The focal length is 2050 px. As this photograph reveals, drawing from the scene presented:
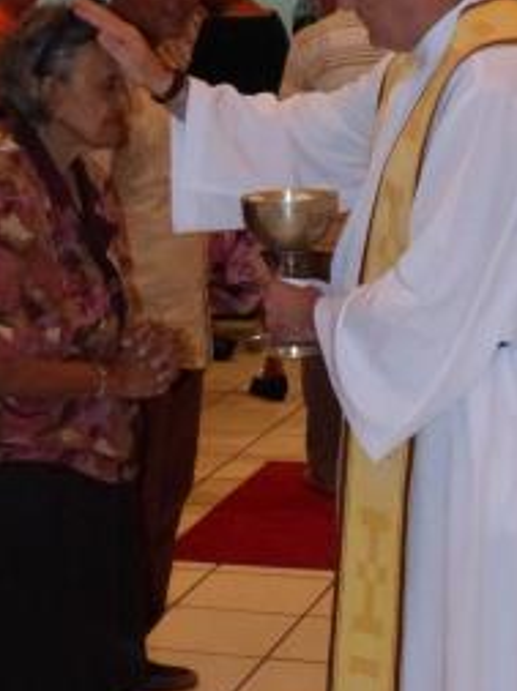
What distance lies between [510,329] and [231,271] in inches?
124

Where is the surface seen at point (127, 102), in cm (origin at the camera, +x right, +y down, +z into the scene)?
(-21, -39, 329)

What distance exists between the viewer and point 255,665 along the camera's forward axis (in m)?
4.70

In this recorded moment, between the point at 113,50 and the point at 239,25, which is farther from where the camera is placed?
the point at 239,25

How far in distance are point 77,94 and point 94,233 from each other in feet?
0.76

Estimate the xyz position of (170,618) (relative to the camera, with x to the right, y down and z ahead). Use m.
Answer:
(-0.21, 0.67, 5.06)

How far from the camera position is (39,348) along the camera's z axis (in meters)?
3.13

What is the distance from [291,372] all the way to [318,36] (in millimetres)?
2638

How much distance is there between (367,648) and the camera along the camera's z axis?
312cm

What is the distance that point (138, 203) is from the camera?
4.24m

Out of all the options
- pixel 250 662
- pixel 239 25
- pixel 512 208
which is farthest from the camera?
pixel 239 25

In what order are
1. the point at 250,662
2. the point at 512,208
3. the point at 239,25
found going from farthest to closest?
the point at 239,25 → the point at 250,662 → the point at 512,208

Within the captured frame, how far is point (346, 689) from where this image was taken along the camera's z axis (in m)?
3.14

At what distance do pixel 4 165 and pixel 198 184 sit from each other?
1.53ft

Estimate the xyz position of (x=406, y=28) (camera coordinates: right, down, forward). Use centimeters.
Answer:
(22, -47, 302)

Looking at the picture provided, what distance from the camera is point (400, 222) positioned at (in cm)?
305

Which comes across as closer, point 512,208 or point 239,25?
point 512,208

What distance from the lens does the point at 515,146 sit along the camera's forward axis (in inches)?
113

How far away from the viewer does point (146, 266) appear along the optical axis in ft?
14.0

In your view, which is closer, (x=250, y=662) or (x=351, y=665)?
(x=351, y=665)

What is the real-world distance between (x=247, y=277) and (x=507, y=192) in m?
3.14

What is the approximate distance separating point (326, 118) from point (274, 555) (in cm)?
220

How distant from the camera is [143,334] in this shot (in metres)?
3.17
